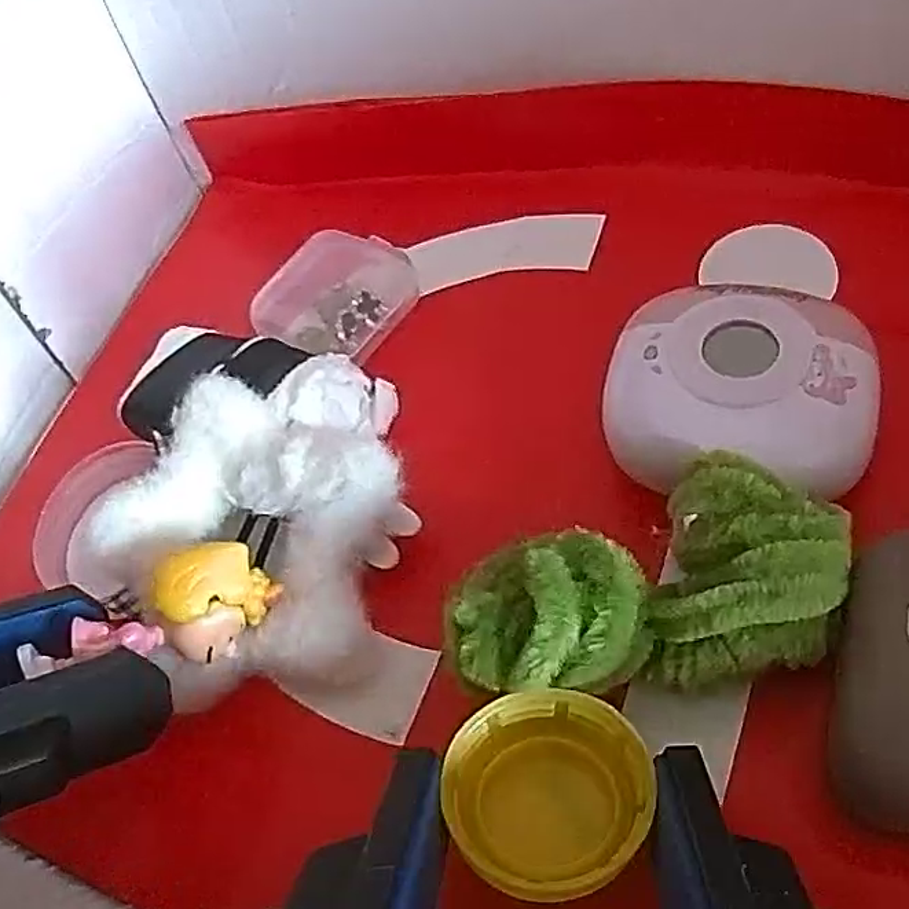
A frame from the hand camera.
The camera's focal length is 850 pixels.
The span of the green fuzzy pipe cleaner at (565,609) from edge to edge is 3.1 centimeters.
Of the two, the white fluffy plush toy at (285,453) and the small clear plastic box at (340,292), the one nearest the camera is the white fluffy plush toy.
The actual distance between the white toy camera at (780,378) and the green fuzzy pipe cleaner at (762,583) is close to 4.0 centimeters.
